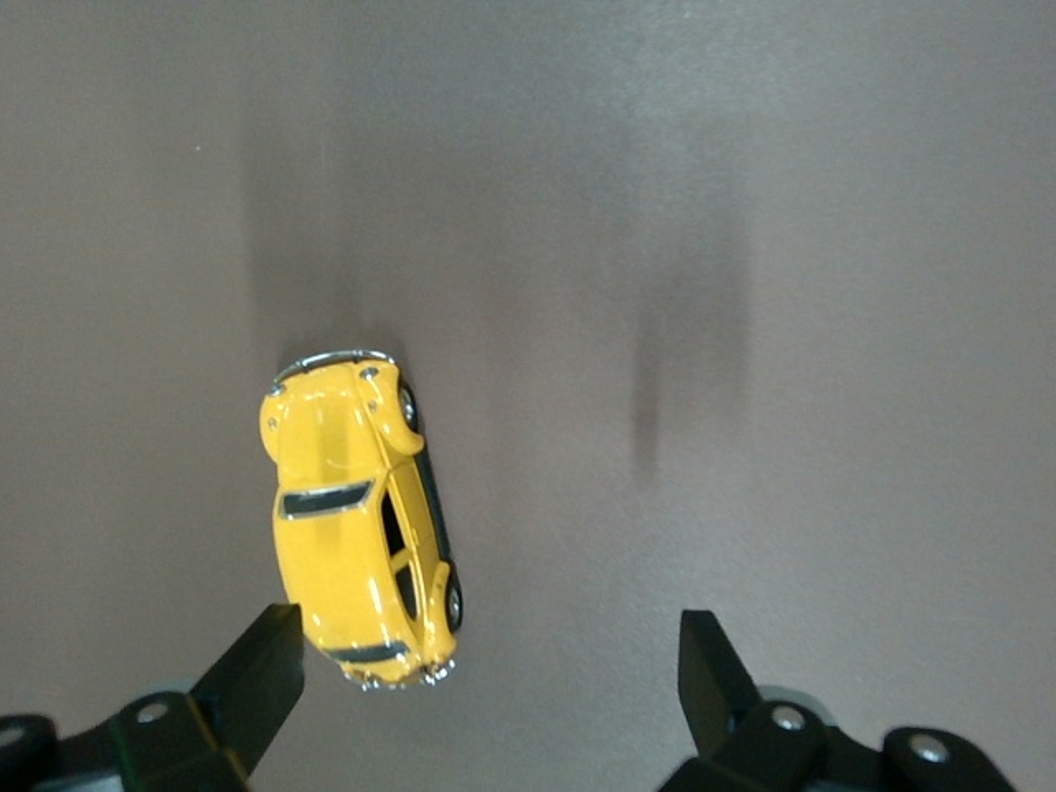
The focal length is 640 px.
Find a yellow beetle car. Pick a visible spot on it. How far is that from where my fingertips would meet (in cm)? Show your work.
Where the fingertips would meet: at (493, 644), depth ≈ 16.4 cm
Yellow beetle car: at (360, 535), depth ≈ 18.3 cm
Ahead = object depth − fingertip depth = 18.3 − 16.4 = 1.9 cm
Right of the fingertips ≈ -3.9 cm
Down from the fingertips ≈ -2.4 cm
Straight-line distance = √(ahead² + right² + down²) = √(1.9² + (-3.9)² + (-2.4)²) = 5.0 cm
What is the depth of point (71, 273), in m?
0.221
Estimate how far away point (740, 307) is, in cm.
19.4
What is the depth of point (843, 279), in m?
0.189
